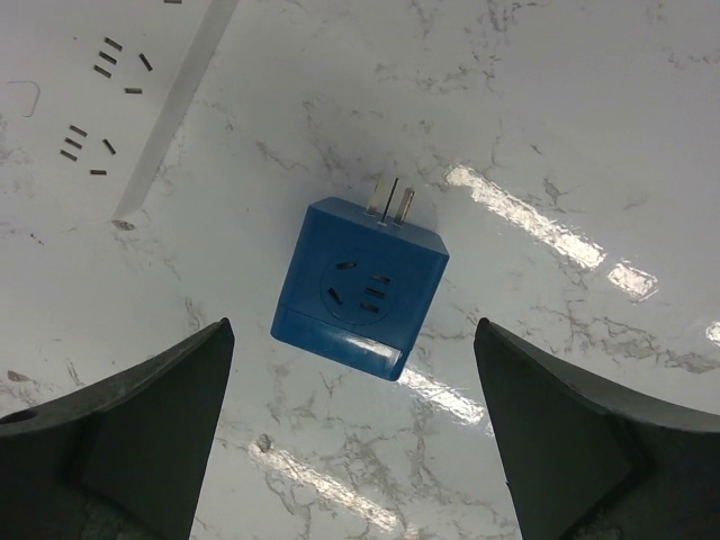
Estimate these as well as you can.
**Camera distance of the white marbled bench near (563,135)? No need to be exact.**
It's roughly 21cm from the lens.

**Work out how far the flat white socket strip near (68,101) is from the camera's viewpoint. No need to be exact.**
The depth is 19cm.

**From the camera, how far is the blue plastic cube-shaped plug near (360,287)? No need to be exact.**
Maybe 17cm.

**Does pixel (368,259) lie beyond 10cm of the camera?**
Yes.

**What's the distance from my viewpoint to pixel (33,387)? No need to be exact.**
About 27cm.

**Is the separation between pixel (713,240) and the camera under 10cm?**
No.

